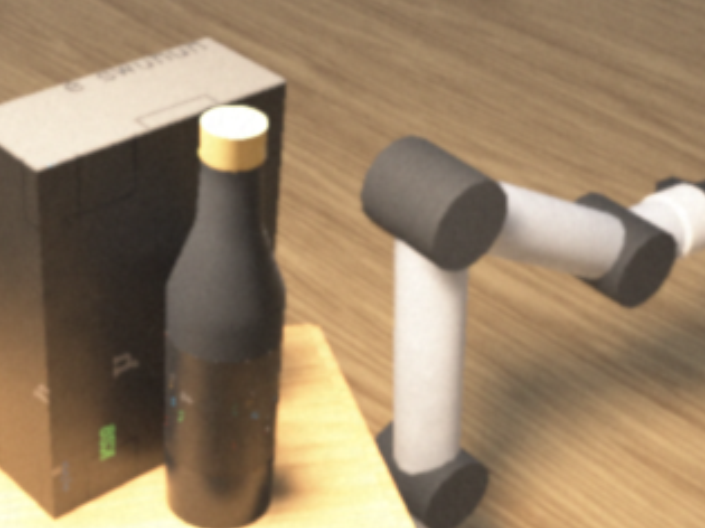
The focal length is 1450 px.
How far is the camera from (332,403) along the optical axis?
34.42 inches

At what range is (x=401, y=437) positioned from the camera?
4.574ft

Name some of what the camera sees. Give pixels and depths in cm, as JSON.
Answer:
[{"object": "box", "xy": [95, 258], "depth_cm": 70.0}, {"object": "bottle", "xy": [224, 338], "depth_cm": 70.1}]

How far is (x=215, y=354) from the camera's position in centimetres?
70.7

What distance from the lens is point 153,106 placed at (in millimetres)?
707
